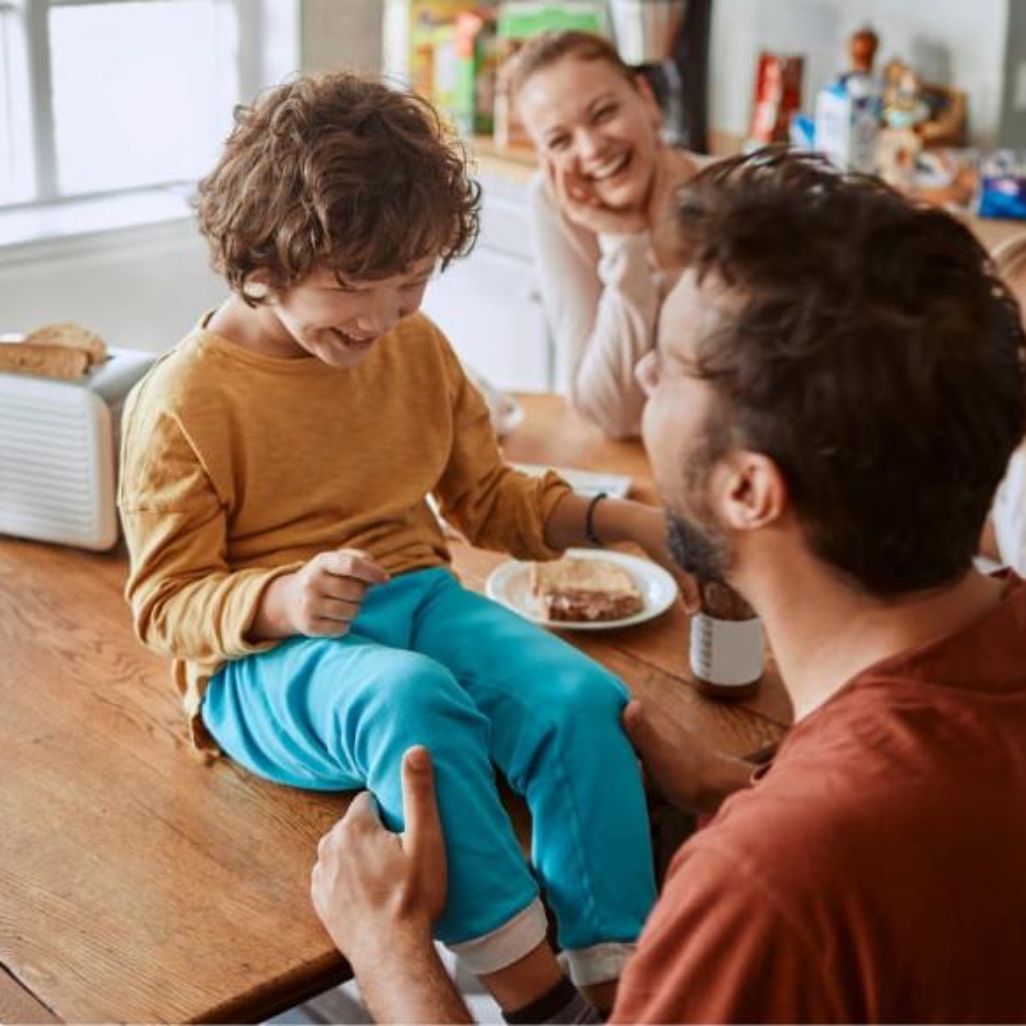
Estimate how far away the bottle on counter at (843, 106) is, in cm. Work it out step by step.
Edges: (855, 29), (854, 170)
Real size ≈ 27.6 cm
Apparent size = √((855 − 854)² + (170 − 29)²) = 141 px
Focal length ≈ 1660 px
Distance from the camera = focal length × real size / apparent size = 1660 × 27.6 / 141 = 324.9 cm
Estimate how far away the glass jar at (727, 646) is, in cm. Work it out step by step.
Edges: (723, 584), (723, 697)
Real size ≈ 10.6 cm
Apparent size = 697 − 584 = 113 px
Distance from the camera = focal length × real size / apparent size = 1660 × 10.6 / 113 = 155.7 cm
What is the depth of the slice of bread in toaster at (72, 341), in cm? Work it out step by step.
Edges: (29, 332), (106, 359)
Real size ≈ 9.5 cm
Apparent size = √((106 − 29)² + (359 − 332)²) = 82 px
Distance from the camera = focal length × real size / apparent size = 1660 × 9.5 / 82 = 192.3 cm
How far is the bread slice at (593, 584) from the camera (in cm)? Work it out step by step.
Edges: (530, 589), (639, 589)
Real size ≈ 11.6 cm
Apparent size = 639 − 530 = 109 px
Distance from the camera = focal length × real size / apparent size = 1660 × 11.6 / 109 = 176.7 cm
